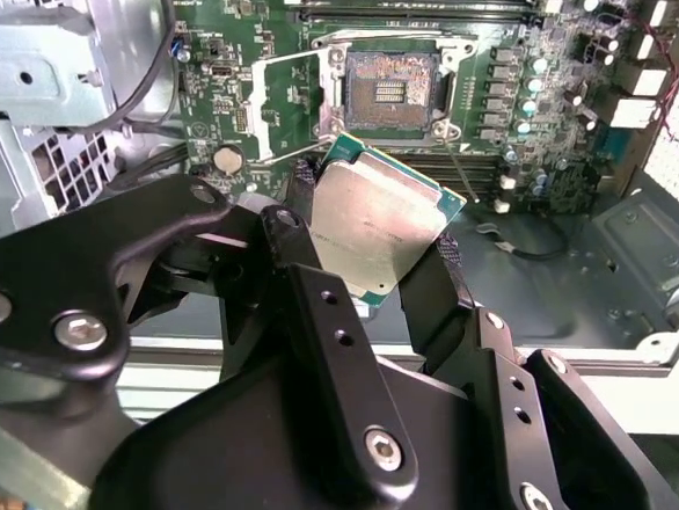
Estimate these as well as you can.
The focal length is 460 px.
### How far away from the viewer does the cpu at (378,223) sit? Give it in mm. Answer in JSON.
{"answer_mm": 145}

### How far from the spot at pixel (408,26) is the cpu at (378,223)? Give it in mm. Answer in JSON.
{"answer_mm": 189}

### Looking at this photo, what's the depth of the spot at pixel (299,87)? Give it in mm. Answer in JSON.
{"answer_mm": 303}

### Let me know the depth of the spot at pixel (636,485). Give it in mm. Answer in JSON.
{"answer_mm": 85}

